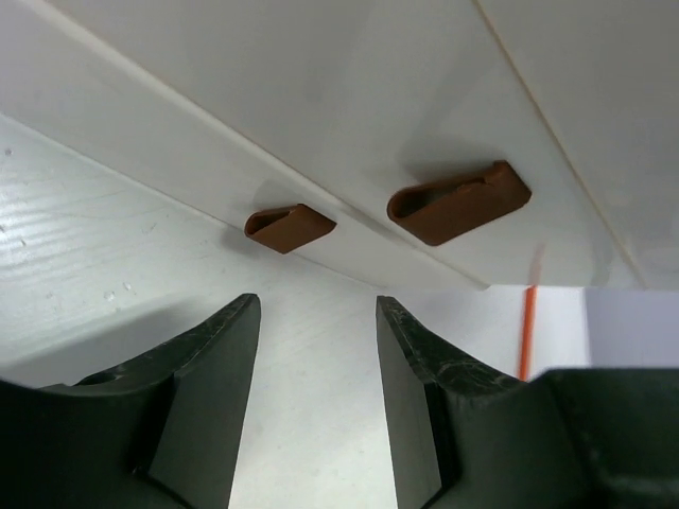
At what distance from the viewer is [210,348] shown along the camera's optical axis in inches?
3.73

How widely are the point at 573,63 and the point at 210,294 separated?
0.166 metres

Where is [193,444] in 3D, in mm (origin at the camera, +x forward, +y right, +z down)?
(83, -28, 37)

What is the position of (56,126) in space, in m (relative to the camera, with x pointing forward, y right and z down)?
(0.136, -0.090, -0.043)

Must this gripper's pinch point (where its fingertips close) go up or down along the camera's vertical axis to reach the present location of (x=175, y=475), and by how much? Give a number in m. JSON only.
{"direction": "down", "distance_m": 0.022}

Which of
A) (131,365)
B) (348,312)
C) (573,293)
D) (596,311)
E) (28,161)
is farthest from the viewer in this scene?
(596,311)

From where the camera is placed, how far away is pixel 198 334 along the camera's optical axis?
10.3 cm

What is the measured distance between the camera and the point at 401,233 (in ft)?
0.537

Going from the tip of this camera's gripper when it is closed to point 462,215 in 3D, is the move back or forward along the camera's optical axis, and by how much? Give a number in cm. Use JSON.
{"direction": "back", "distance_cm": 3.5}

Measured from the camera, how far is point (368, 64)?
2.99 inches

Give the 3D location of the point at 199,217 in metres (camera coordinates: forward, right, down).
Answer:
(0.188, -0.059, -0.018)

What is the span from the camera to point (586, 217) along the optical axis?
4.52 inches

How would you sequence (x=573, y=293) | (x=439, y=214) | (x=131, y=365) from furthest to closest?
(x=573, y=293), (x=439, y=214), (x=131, y=365)

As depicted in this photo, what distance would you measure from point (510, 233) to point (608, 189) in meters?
0.043

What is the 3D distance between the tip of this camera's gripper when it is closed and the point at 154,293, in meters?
0.074

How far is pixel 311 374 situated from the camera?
242 mm

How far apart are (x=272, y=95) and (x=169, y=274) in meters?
0.111

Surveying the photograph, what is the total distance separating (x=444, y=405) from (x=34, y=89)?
135mm

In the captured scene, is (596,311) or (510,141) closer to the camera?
(510,141)

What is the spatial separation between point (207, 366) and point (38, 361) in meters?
0.098

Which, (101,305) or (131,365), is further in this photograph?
(101,305)

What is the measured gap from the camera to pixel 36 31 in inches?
3.62

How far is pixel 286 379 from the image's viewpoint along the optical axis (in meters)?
0.230

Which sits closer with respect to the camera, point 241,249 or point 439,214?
point 439,214

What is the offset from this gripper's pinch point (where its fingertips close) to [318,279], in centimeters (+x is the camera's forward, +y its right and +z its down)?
(9.1, -0.2, -0.5)

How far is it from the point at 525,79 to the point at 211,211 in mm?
144

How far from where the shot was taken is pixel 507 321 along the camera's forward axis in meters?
0.444
